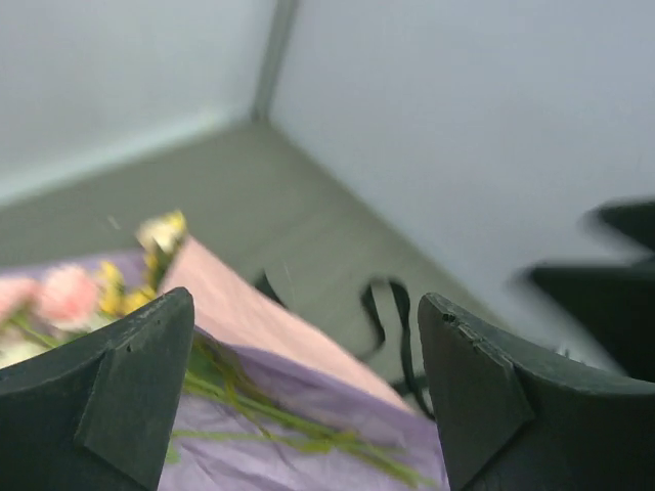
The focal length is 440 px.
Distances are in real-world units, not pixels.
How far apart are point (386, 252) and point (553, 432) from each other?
701 mm

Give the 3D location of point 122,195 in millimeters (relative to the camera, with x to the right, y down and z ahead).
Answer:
(-310, -75, 654)

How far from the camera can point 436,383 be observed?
0.420 feet

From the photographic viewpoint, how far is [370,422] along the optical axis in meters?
0.55

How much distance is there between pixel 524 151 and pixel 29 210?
69.8cm

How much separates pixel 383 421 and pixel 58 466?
1.710ft

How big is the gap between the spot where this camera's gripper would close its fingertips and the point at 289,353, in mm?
369

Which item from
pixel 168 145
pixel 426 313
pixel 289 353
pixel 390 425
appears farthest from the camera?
pixel 168 145

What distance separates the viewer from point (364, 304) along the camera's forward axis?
67.6cm

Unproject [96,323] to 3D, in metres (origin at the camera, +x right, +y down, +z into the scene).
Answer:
(-0.253, 0.086, 0.472)

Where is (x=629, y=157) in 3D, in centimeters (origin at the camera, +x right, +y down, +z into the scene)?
(38.0, -11.1, 56.6)

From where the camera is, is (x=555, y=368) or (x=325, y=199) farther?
(x=325, y=199)

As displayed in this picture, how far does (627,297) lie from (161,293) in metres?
0.45

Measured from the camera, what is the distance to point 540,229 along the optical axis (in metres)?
0.67

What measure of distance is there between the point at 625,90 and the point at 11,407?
26.06 inches

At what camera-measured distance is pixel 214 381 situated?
0.50 meters

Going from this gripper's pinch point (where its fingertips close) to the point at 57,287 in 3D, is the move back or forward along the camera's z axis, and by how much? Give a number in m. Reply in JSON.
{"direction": "forward", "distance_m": 0.284}

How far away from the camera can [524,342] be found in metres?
0.10

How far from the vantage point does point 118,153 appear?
2.297ft

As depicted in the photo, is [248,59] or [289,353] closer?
[289,353]

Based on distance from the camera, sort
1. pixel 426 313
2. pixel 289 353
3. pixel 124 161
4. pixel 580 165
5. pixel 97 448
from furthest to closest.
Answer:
pixel 124 161 > pixel 580 165 > pixel 289 353 > pixel 426 313 > pixel 97 448

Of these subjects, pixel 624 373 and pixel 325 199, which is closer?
pixel 624 373

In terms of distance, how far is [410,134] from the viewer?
74.2 cm

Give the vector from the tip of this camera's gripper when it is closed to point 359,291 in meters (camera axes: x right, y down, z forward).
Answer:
(0.057, 0.052, 0.540)

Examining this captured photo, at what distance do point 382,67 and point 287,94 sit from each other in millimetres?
225

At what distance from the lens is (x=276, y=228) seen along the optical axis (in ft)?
2.35

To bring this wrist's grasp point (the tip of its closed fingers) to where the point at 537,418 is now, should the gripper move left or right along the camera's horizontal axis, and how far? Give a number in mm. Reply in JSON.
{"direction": "right", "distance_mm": 42}
